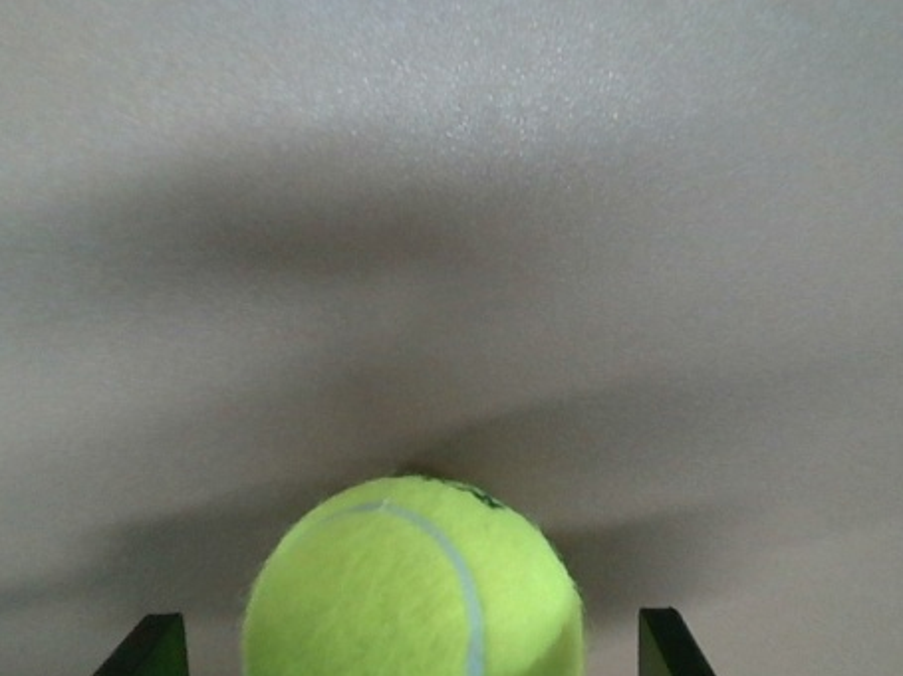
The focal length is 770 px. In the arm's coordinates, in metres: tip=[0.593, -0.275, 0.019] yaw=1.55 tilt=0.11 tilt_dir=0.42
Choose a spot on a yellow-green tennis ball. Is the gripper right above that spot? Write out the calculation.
Yellow-green tennis ball: pixel (413, 645)
Going straight down, the gripper lands at: (414, 629)
Error right in the picture ≈ 0.001 m
Error up in the picture ≈ 0.017 m, after correcting for the viewing angle (in raw pixels, the point is below the landing spot)
Picture right, in the arm's axes = (cos(yaw), sin(yaw)) = (cos(1.55), sin(1.55)) = (0.021, 1.000)
Picture up, in the arm's axes = (-sin(yaw), cos(yaw)) = (-1.000, 0.021)
Move = error right × picture right + error up × picture up = 0.001 × (0.021, 1.000) + 0.017 × (-1.000, 0.021) = (-0.017, 0.001) m
New position = tip + move = (0.593, -0.275) + (-0.017, 0.001) = (0.576, -0.274) m
Distance to move = √((-0.017)² + 0.001²) = 0.017 m
Lined up (within 0.02 m)? 0.017 < 0.02, so yes
